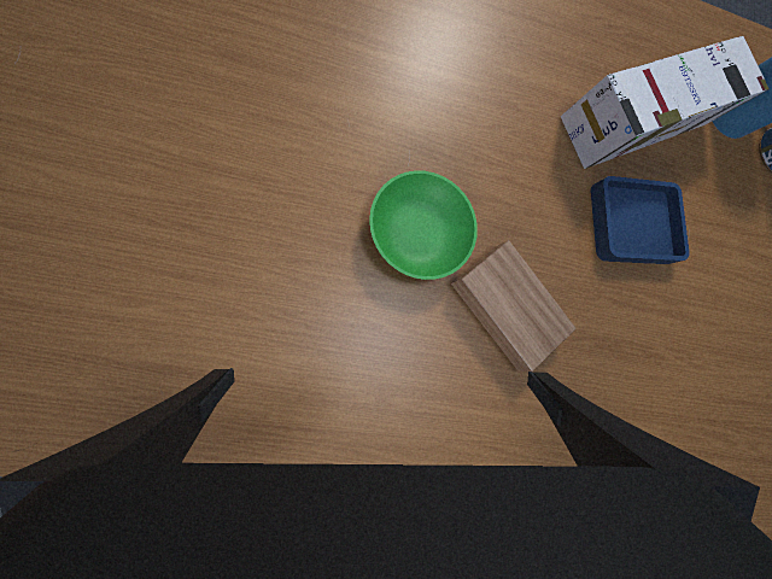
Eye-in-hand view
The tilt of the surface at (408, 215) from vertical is 90 degrees.
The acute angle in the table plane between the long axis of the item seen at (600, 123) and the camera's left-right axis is 23 degrees.
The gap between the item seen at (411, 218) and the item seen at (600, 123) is 17.1 centimetres.
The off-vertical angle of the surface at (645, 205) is 90 degrees.
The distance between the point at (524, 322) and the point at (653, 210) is 24.0 centimetres.
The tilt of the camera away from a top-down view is 16 degrees.
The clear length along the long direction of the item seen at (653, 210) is 9.7 centimetres.
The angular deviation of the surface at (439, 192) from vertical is 41 degrees.
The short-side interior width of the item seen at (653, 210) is 8.3 centimetres.
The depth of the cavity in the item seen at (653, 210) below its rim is 1.5 centimetres.
